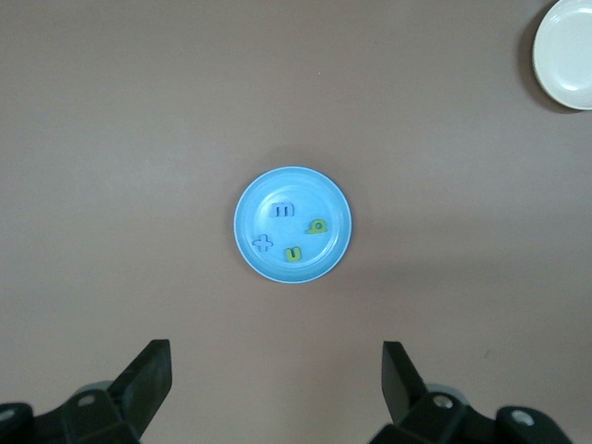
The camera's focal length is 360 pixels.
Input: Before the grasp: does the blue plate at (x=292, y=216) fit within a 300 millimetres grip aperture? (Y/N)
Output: Y.
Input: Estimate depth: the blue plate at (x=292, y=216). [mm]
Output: 629
